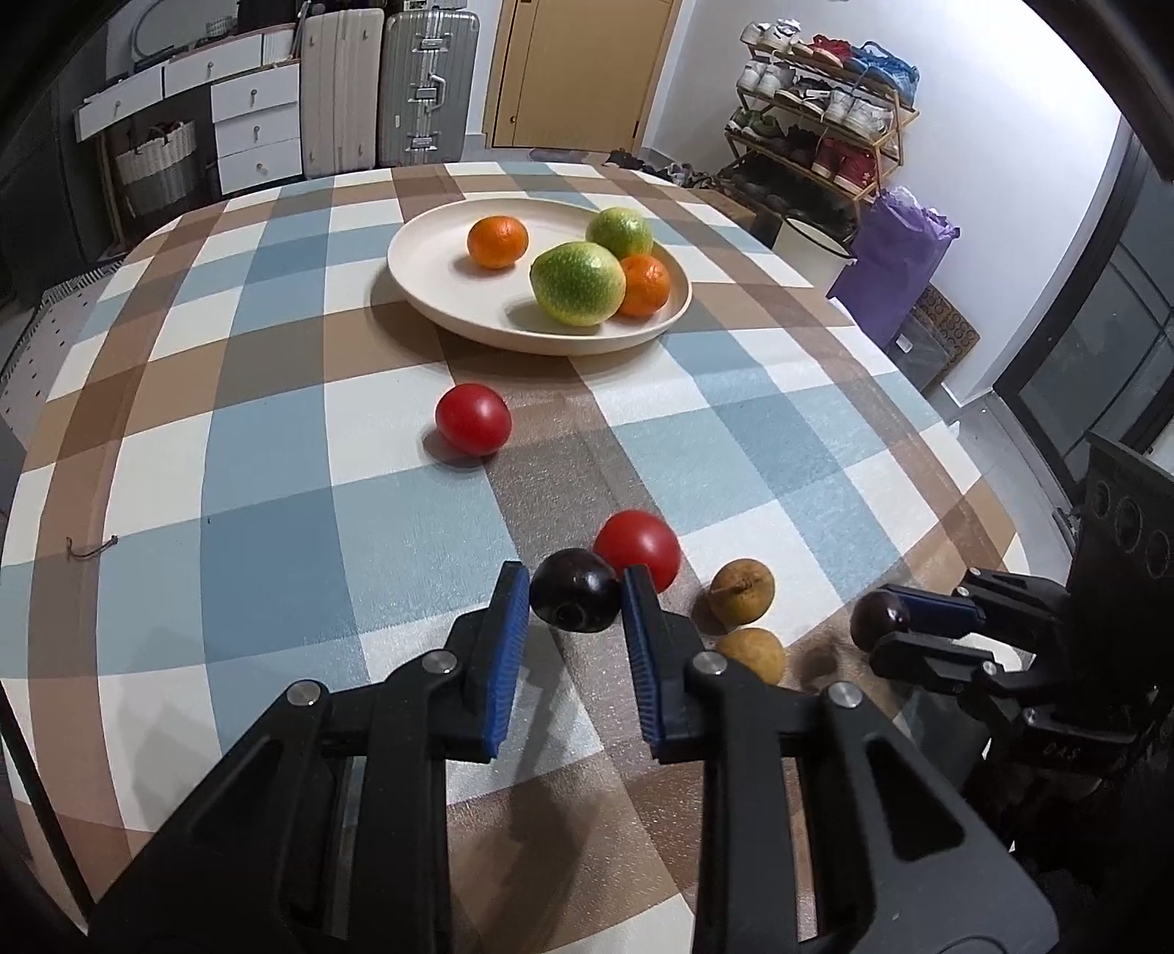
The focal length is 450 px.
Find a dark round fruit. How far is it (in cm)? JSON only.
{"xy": [572, 588], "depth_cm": 12.2}
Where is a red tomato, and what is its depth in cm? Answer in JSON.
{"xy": [633, 538], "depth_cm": 15.0}
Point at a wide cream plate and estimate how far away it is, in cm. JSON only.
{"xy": [483, 306], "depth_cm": 25.5}
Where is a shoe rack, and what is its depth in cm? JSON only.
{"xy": [886, 150], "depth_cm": 96.3}
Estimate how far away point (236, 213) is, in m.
0.310
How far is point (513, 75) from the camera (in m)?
1.588
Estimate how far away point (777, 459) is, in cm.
23.0
